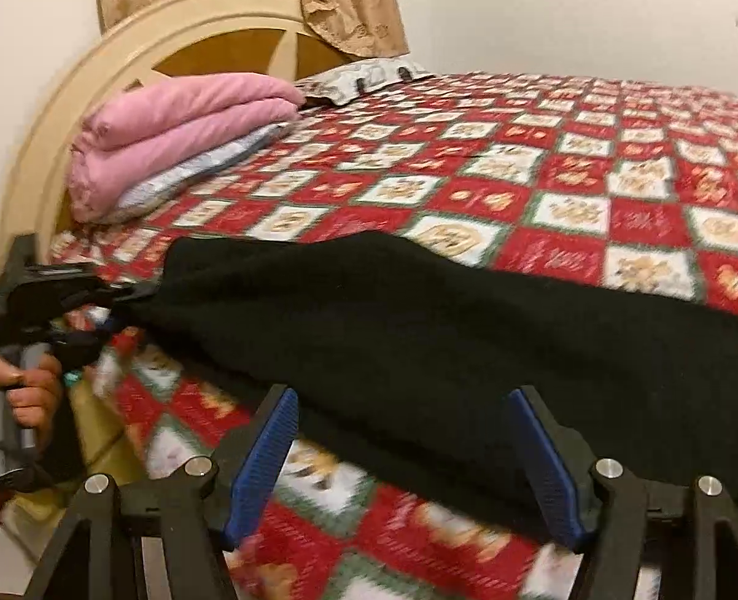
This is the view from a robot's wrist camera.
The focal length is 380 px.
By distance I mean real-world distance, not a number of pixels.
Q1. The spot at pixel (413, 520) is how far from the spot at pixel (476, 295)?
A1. Just about 133 mm.

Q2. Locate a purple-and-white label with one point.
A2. This image doesn't seem to have a purple-and-white label in it.

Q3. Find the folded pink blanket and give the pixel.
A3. (176, 140)

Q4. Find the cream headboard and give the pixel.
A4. (151, 48)

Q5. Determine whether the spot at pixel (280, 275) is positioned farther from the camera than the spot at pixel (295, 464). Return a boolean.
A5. true

